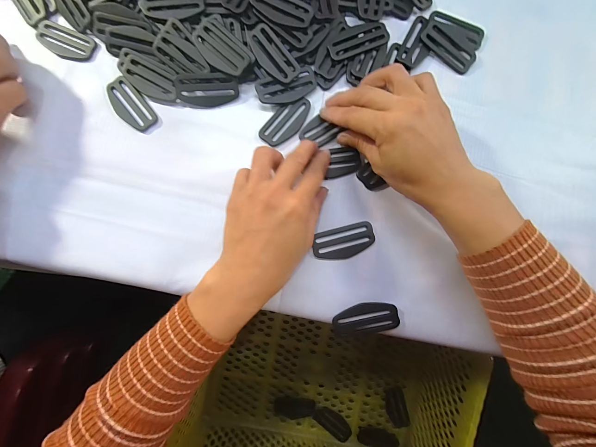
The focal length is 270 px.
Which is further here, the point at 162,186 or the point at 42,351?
the point at 42,351

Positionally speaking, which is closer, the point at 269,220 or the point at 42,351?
the point at 269,220

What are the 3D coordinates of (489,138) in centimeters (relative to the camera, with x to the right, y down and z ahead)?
(19.2, -8.5, 26.6)

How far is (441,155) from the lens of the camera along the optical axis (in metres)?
0.196

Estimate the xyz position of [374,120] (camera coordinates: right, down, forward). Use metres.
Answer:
(0.059, -0.080, 0.206)

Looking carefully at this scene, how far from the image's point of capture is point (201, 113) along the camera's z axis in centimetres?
26.4

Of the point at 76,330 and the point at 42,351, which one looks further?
the point at 76,330

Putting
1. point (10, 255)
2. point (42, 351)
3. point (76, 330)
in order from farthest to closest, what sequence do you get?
point (76, 330)
point (42, 351)
point (10, 255)

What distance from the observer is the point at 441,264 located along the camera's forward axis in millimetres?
248

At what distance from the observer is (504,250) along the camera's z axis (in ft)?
0.617

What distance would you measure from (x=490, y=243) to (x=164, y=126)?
300 mm

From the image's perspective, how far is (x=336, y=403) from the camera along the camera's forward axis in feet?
1.317

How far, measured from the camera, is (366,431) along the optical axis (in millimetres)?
402

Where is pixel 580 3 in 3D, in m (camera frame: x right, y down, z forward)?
(0.300, -0.234, 0.283)

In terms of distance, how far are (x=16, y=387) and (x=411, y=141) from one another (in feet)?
1.903

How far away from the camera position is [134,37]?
0.260 m

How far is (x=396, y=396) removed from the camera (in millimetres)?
396

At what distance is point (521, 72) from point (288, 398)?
50.1cm

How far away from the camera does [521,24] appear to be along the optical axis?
0.276 meters

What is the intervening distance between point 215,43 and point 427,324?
1.087 feet

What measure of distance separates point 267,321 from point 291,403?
134 mm

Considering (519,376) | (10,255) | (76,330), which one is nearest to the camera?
(519,376)

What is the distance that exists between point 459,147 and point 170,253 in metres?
0.265
